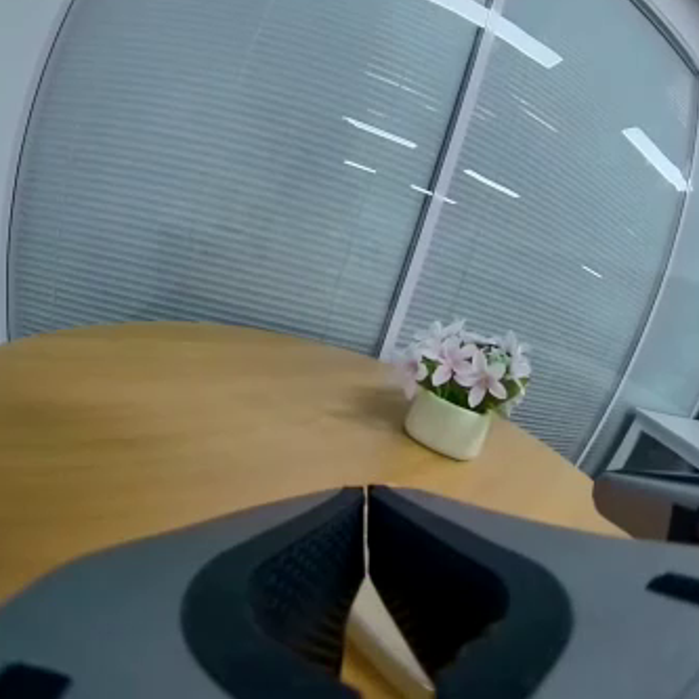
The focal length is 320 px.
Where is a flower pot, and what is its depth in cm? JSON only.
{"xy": [450, 429], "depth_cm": 42.4}
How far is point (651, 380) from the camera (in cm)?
118.5
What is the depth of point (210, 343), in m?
0.546
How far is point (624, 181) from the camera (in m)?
0.818
